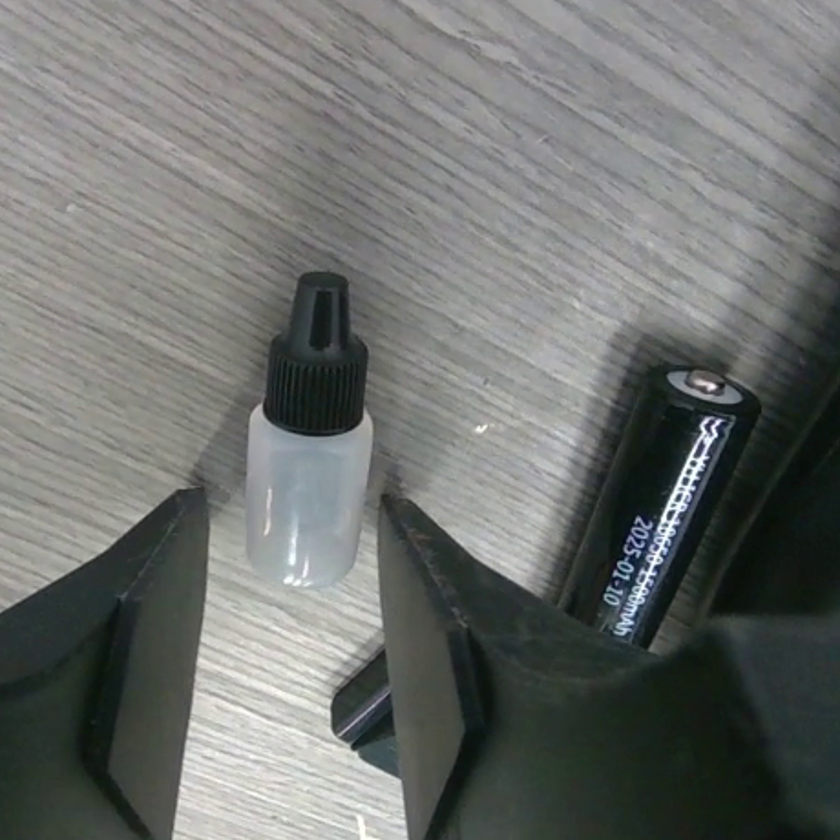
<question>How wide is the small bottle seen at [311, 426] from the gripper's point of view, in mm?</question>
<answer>20 millimetres.</answer>
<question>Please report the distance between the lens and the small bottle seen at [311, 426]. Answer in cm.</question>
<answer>12.3 centimetres.</answer>
